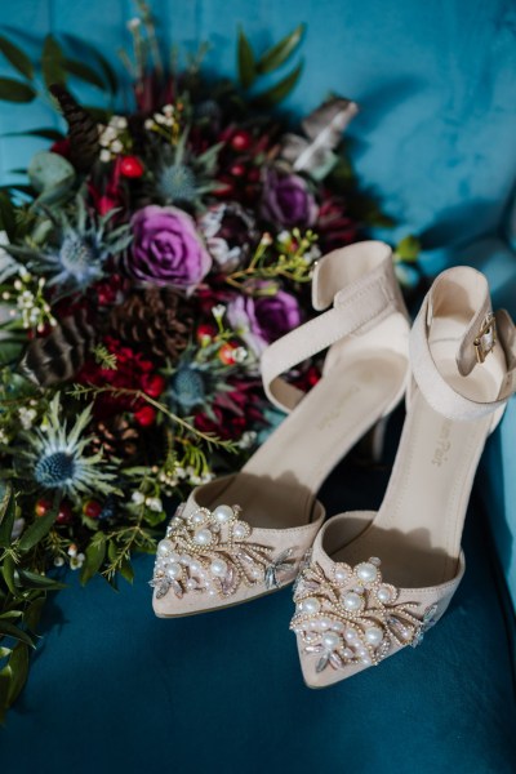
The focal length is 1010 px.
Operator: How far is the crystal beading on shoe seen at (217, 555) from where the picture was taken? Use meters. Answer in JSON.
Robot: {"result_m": 0.488}
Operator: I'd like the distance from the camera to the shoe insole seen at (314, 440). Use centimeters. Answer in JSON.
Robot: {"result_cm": 56.2}
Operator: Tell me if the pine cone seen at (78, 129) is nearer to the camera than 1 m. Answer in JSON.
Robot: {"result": true}
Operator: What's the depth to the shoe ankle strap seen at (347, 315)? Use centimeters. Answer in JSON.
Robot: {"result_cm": 52.3}
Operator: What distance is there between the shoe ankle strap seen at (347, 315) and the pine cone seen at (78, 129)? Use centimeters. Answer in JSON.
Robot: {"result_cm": 17.3}
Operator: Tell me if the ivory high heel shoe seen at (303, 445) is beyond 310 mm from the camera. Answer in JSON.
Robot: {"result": true}
